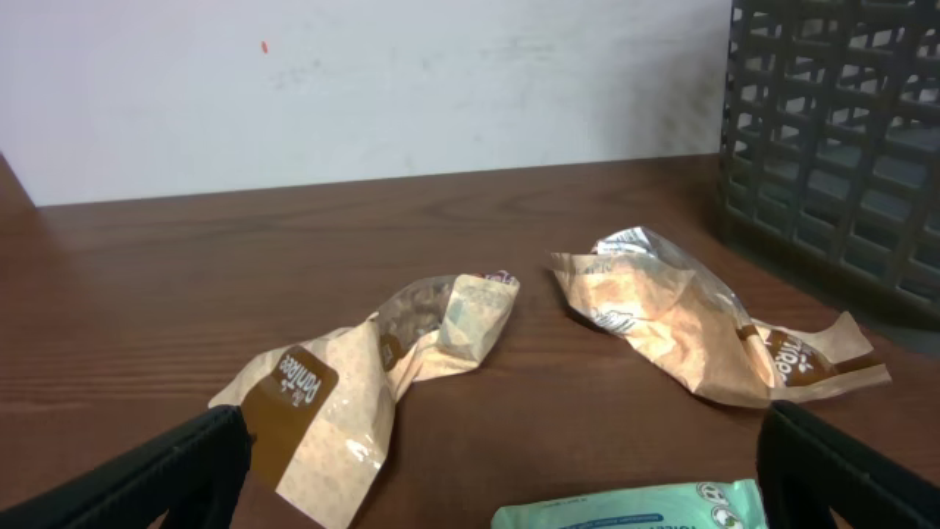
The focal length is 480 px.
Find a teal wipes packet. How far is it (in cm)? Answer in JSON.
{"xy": [693, 506], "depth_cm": 20.1}
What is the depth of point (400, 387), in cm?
30.9
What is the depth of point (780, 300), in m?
0.371
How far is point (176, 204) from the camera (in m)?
0.597
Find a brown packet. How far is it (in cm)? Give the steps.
Pixel: (317, 390)
Endpoints: (264, 481), (429, 278)
Apparent span = sqrt((429 - 264)**2 + (481 - 278)**2) = 262 px
Real span ~ 14.8 cm
Distance = focal length * real span / apparent span = 480 * 14.8 / 262 = 27.1 cm
